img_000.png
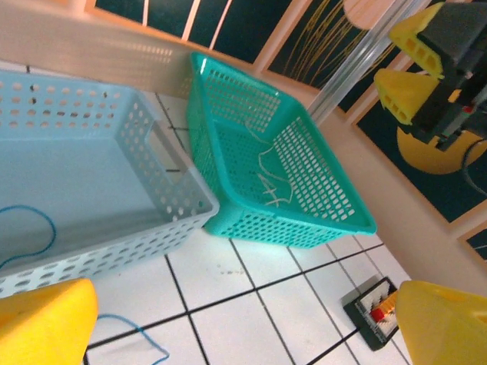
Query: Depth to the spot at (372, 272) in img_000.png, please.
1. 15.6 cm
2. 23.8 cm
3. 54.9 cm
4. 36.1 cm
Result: 3. 54.9 cm
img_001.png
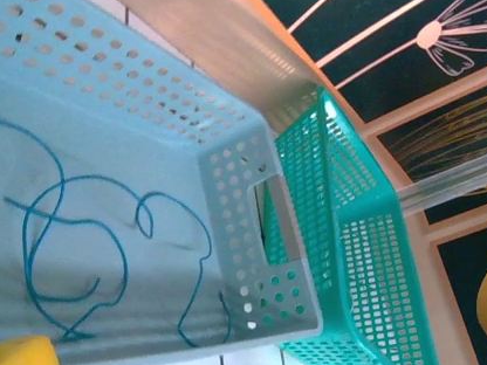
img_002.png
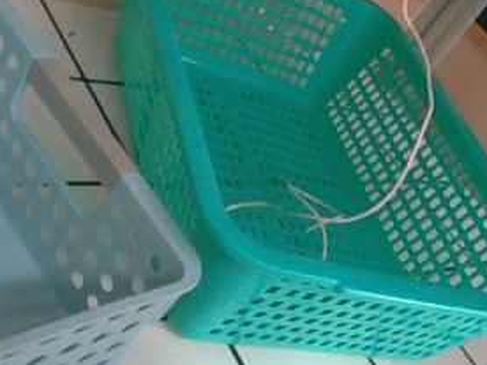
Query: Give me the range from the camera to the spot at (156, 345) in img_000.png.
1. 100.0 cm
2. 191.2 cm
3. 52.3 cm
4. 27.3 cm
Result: 4. 27.3 cm
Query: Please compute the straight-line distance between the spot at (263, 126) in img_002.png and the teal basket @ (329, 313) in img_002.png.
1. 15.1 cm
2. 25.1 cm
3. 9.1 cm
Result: 2. 25.1 cm
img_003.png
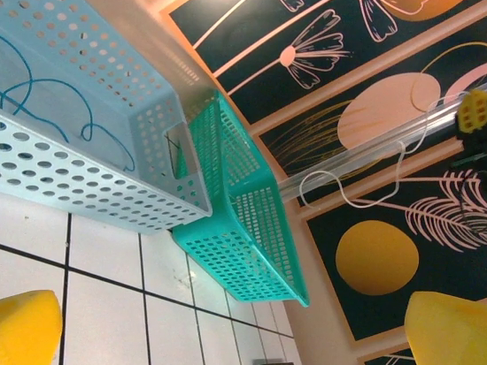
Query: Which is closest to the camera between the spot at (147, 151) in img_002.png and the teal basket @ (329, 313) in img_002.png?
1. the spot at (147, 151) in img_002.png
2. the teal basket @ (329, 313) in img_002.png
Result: 2. the teal basket @ (329, 313) in img_002.png
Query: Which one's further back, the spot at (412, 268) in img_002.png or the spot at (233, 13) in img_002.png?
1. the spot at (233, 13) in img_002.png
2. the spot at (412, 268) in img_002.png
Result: 1. the spot at (233, 13) in img_002.png
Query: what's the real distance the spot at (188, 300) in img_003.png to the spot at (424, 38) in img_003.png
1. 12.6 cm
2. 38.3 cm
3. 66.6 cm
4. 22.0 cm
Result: 3. 66.6 cm
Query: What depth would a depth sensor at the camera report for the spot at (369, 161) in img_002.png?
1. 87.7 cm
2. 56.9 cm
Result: 2. 56.9 cm
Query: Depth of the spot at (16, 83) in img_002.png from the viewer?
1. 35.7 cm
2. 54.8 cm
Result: 1. 35.7 cm
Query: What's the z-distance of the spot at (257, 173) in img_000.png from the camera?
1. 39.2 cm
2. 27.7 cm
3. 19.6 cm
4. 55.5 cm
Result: 4. 55.5 cm
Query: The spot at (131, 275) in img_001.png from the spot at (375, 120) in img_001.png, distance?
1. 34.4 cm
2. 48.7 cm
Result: 2. 48.7 cm
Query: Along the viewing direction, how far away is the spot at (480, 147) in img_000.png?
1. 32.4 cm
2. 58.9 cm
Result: 2. 58.9 cm
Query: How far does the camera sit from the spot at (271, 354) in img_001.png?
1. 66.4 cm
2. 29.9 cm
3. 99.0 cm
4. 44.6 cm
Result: 4. 44.6 cm
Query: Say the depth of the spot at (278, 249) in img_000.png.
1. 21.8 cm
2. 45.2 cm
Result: 2. 45.2 cm
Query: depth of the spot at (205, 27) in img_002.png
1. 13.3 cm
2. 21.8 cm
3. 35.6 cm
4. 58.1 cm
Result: 4. 58.1 cm
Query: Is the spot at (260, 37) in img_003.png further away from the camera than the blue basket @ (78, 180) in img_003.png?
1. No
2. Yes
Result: 2. Yes
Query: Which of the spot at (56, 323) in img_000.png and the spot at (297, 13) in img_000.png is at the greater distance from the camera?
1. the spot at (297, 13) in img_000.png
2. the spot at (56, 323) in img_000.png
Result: 1. the spot at (297, 13) in img_000.png
